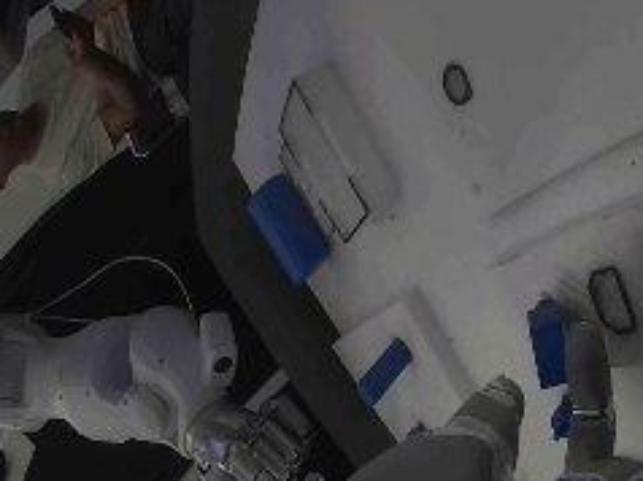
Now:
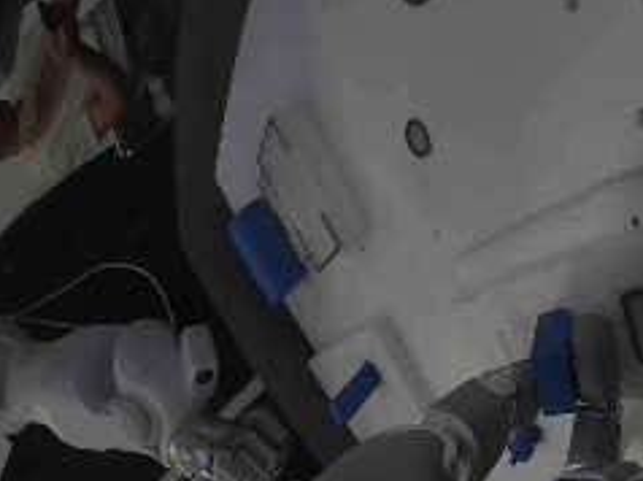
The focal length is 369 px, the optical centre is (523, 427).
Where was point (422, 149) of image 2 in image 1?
[462, 97]
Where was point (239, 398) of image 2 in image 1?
[261, 391]
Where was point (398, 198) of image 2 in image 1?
[432, 156]
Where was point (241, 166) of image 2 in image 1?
[261, 141]
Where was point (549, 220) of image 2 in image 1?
[603, 167]
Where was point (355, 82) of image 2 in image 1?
[385, 33]
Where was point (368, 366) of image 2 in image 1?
[397, 343]
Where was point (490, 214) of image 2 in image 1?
[538, 161]
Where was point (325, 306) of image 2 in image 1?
[351, 283]
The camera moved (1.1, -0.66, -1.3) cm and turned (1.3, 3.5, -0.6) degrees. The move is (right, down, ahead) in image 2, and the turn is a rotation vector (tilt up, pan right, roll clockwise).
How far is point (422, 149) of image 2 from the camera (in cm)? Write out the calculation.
Match in image 1: (462, 97)
Lens distortion: too large to triangulate
Depth ≈ 12.3 cm
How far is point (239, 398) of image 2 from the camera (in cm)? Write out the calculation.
Match in image 1: (261, 391)
Lens distortion: too large to triangulate
Depth ≈ 94.8 cm
